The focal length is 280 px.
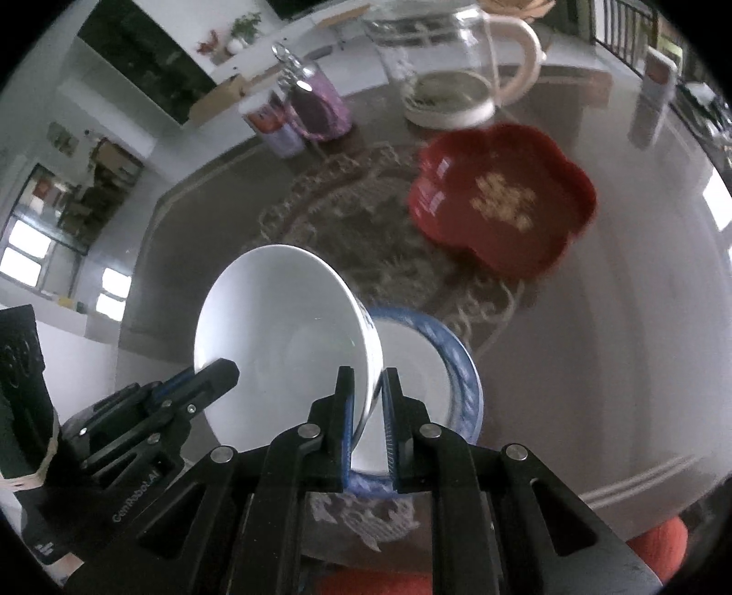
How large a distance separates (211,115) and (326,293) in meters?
3.10

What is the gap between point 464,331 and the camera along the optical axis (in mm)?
239

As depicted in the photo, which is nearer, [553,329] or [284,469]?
[284,469]

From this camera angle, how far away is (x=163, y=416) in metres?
0.10

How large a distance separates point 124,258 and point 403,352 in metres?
3.08

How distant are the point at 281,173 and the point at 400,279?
0.28 metres

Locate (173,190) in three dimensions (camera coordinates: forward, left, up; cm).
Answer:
(60.5, 51.9, 30.9)

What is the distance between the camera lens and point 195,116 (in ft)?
6.72

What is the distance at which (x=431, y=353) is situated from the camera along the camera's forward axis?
19.7cm

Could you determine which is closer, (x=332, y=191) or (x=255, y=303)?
(x=255, y=303)

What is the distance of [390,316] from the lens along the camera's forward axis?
0.22m

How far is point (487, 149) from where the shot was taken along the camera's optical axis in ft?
0.81

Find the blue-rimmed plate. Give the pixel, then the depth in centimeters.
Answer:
[451,366], 19.8 centimeters

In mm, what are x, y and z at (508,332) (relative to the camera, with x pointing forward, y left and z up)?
(224, -128, -26)

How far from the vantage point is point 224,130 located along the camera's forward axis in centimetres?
187.8

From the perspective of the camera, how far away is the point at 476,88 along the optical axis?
0.853 ft

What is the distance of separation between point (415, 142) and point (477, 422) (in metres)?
0.34

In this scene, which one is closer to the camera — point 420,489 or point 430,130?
point 420,489
